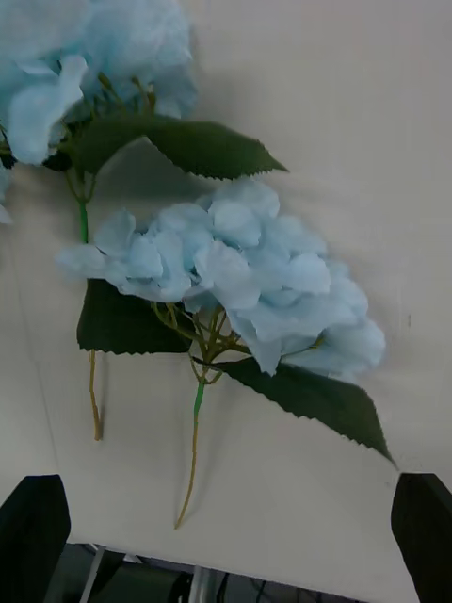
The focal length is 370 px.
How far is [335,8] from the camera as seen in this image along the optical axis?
187mm

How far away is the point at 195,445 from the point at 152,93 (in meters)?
0.23

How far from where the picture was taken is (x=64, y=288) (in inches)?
11.05

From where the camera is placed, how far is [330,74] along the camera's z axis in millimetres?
197

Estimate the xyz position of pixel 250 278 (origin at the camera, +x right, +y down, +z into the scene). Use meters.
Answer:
(0.012, -0.010, 0.151)

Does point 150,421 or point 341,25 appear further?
point 150,421

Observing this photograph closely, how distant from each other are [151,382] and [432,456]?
0.670 ft

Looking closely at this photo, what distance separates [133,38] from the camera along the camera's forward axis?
0.16m

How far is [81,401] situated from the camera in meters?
0.31

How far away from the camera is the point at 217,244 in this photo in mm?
154

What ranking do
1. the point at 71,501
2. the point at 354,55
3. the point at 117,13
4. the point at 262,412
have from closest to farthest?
the point at 117,13 → the point at 354,55 → the point at 262,412 → the point at 71,501

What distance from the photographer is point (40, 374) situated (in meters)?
0.31

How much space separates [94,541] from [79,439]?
12.0 centimetres

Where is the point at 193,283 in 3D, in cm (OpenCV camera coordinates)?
(-1.2, -0.9, 16.5)

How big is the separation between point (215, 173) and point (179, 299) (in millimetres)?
72

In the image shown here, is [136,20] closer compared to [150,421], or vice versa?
[136,20]

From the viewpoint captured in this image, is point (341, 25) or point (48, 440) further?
point (48, 440)

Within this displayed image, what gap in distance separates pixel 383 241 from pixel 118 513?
0.32 m

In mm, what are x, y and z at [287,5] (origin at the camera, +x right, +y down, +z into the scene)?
(35, -156, 192)

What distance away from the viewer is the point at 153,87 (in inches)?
7.41

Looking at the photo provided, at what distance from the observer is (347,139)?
0.20m

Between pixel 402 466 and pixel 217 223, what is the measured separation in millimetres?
211

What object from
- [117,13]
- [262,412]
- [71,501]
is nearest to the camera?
[117,13]
